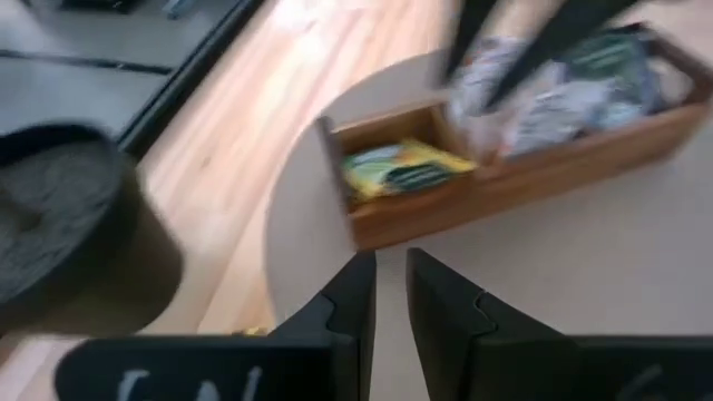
Query: Is a right pan the correct fix for the wooden box near (x=548, y=172) being off-centre?
Result: Yes
Query: Where, right or left, would the wooden box near (x=548, y=172) be in a left-right mirrored copy of the picture?
Result: Left
